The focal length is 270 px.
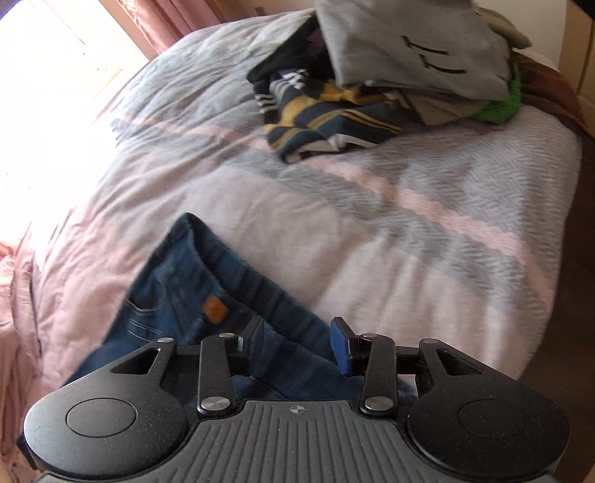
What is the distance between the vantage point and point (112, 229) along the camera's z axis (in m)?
0.481

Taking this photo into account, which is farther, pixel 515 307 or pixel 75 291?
pixel 75 291

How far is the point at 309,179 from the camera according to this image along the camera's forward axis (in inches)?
13.39

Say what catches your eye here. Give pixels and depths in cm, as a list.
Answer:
- pink-and-grey striped bed cover [409,223]: 27.7 cm
- pants [193,297]: 30.1 cm

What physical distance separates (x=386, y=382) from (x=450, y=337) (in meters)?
0.181

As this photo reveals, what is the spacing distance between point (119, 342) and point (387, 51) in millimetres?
533

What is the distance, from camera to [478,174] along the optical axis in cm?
25.0

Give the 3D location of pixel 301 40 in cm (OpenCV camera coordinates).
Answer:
(1.1, -37.6, 37.3)

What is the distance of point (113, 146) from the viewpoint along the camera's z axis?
0.660m

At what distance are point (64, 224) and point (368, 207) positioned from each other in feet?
2.786

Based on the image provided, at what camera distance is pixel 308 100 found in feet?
1.136

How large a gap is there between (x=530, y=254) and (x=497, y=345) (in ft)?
0.308

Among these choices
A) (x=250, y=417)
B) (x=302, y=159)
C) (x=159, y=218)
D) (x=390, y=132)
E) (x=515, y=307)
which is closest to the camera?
(x=250, y=417)

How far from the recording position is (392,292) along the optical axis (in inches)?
9.79

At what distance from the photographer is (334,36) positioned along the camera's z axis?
9.95 inches

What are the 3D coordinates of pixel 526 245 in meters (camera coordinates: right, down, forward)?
(0.218, -0.012, 0.196)

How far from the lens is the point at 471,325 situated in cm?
20.2

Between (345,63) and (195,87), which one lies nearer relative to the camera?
(345,63)
